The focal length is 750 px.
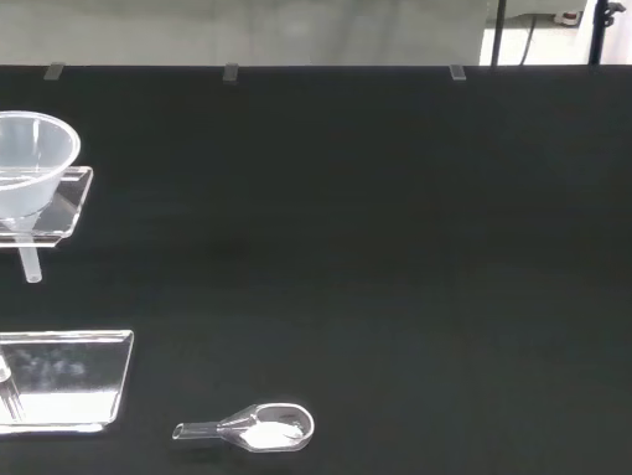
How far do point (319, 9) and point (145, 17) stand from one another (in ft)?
1.044

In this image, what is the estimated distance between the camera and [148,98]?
38.48 inches

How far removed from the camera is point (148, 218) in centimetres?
79.1

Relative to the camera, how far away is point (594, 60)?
1335mm

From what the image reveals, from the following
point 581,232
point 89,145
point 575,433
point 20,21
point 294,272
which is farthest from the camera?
point 20,21

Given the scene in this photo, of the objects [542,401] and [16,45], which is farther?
[16,45]

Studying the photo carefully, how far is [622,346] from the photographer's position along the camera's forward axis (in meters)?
0.663

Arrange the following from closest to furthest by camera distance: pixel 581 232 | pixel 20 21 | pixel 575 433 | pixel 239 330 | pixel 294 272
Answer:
pixel 575 433 < pixel 239 330 < pixel 294 272 < pixel 581 232 < pixel 20 21

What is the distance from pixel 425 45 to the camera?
1.459 metres

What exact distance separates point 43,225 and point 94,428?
18.3 cm

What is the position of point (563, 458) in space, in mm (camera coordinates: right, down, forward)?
(188, 168, 576)

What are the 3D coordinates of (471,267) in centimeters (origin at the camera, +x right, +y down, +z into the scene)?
(15.3, 2.9, 74.0)

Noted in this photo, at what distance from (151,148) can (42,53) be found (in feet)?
2.250

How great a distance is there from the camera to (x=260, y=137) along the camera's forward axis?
35.93 inches

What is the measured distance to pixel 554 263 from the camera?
746mm

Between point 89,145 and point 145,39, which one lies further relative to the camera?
point 145,39

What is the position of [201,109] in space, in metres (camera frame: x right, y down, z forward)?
(-0.145, -0.162, 0.961)

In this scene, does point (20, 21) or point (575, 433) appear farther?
point (20, 21)

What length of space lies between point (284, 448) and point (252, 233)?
0.261 m

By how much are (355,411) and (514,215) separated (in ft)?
1.028

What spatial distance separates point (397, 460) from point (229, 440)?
12.8 cm

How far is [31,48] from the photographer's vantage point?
1.439 m

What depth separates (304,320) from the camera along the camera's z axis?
682mm
